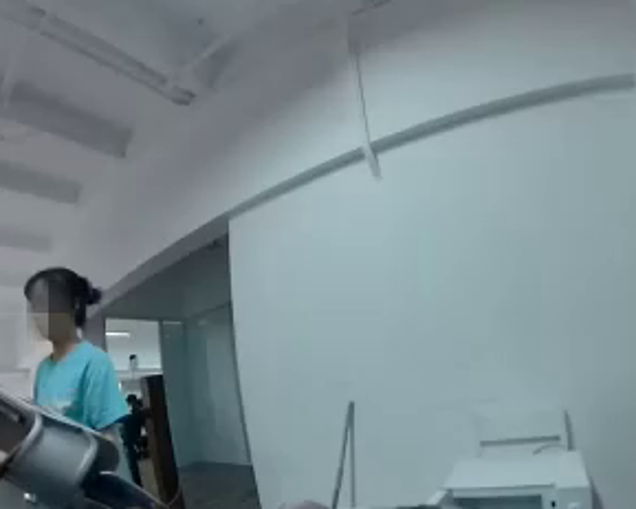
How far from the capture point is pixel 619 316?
831 millimetres

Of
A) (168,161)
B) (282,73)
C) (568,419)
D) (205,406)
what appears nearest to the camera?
(568,419)

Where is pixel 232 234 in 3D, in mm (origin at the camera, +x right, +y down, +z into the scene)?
(-526, -127, 2147)

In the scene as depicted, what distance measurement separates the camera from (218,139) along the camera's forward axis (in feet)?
7.792

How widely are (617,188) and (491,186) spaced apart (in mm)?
498

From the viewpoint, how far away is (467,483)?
748 millimetres

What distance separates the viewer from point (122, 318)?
4802 mm

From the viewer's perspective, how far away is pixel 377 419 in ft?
4.272

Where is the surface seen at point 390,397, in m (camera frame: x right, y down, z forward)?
(0.288, 0.600, 1.291)

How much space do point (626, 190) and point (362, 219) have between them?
3.710 ft

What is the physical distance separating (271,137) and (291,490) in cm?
195.8

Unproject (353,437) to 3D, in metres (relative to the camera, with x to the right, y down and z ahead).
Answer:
(0.125, 0.816, 1.354)

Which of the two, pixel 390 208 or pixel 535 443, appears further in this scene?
pixel 390 208

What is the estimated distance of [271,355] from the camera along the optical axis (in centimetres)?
174.6

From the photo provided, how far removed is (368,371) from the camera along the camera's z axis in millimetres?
1381

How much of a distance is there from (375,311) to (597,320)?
35.78 inches

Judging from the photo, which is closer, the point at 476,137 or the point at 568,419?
the point at 568,419

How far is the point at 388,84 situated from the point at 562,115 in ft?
2.764

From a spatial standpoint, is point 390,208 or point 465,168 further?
point 390,208

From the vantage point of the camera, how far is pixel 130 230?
2.952 meters

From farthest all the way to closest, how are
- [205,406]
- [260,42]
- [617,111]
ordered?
[205,406] → [260,42] → [617,111]

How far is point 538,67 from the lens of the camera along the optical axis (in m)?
1.200

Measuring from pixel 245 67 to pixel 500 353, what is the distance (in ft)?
8.239
